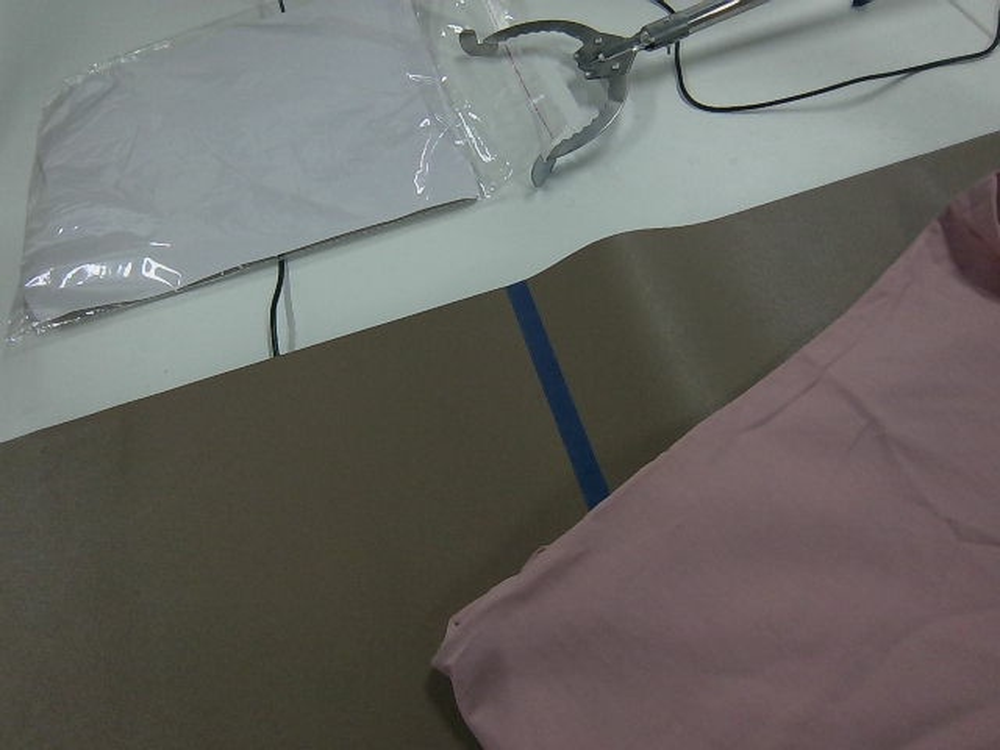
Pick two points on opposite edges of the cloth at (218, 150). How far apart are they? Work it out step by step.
Actual span ≈ 33.9 cm
Edge pixels: (29, 209), (437, 84)
Span in the image = √((437 − 29)² + (209 − 84)²) = 427 px
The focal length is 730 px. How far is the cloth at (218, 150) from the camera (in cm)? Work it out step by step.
Depth = focal length × actual span ÷ span in the image = 730 × 33.9 ÷ 427 = 58.0 cm
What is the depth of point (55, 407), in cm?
47.2
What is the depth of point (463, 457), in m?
0.302
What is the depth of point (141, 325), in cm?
49.9
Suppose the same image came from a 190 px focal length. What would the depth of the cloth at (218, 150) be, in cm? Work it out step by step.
Depth = focal length × actual span ÷ span in the image = 190 × 33.9 ÷ 427 = 15.1 cm
